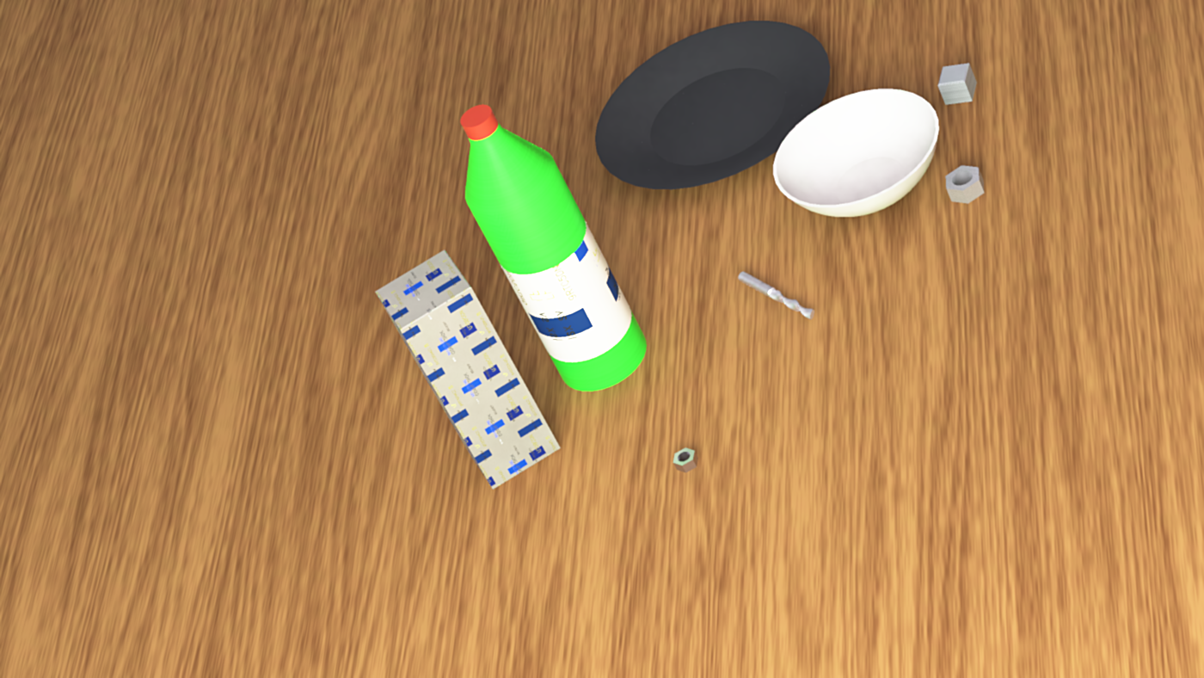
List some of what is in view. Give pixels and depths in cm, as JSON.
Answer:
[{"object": "nut", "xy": [685, 456], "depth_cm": 286.6}, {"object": "cube", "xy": [957, 83], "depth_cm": 307.0}]

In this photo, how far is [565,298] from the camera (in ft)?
9.54

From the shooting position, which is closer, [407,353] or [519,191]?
[519,191]

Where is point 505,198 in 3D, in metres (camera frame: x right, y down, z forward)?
(-0.087, -0.126, 2.836)

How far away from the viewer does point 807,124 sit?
308.0cm

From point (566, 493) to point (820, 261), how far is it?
0.34 m

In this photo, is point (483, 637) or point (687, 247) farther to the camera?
point (687, 247)

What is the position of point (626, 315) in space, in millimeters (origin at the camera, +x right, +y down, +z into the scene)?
(23, -22, 2967)

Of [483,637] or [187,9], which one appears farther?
[187,9]

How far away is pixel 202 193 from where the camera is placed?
347.5cm

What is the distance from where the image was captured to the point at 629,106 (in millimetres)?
3266

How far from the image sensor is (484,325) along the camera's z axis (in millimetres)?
2840

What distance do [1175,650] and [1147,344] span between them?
35.2 centimetres

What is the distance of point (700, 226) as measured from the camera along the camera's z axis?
3.10 meters

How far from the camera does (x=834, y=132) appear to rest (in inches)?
121.51

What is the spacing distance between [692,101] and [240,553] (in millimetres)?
669

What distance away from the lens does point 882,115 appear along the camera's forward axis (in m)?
3.07

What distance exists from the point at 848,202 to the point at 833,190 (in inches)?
1.08
